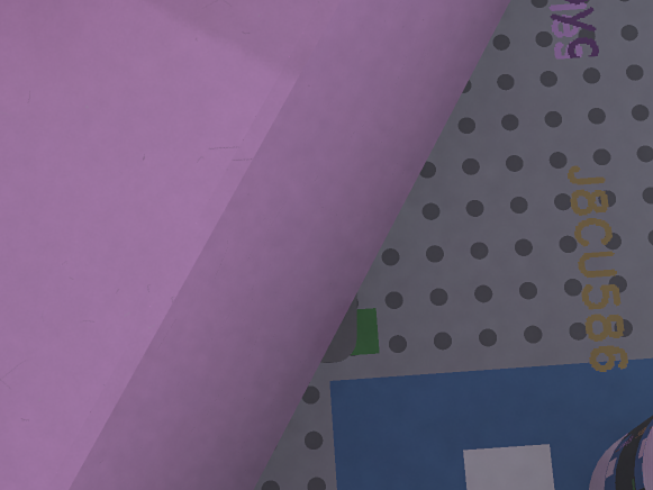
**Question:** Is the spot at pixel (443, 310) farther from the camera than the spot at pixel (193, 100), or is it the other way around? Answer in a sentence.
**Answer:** That would be the spot at pixel (443, 310).

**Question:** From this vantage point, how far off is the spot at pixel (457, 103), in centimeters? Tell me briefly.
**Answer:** Depth: 61.4 cm.

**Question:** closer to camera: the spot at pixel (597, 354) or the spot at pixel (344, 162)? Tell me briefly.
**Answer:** The spot at pixel (344, 162), I think.

